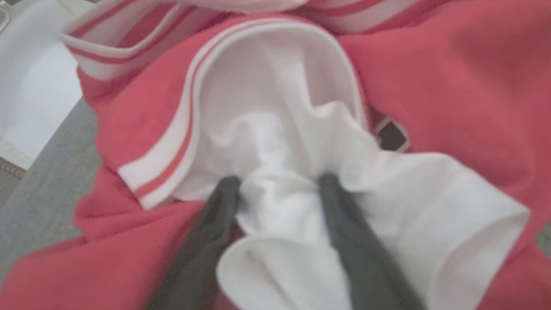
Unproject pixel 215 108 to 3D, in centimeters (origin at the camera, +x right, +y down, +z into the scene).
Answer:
(-1.9, -1.5, 9.9)

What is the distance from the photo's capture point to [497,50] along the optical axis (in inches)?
3.57

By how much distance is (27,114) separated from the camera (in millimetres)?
428

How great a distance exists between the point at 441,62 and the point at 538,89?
39mm

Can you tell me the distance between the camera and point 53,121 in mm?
428

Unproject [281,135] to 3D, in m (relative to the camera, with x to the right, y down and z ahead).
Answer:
(0.002, -0.006, 0.100)

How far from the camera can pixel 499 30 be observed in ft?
0.293

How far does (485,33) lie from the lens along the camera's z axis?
89 millimetres

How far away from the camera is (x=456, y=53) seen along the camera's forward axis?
89 mm

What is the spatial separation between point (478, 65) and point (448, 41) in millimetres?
13

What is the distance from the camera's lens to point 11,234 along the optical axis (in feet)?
0.424

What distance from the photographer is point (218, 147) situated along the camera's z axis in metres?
0.101

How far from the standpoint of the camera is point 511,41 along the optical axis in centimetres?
9.1

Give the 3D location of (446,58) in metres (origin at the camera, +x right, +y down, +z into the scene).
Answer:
(0.050, -0.028, 0.088)

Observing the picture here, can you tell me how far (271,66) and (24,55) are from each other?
1.713 ft
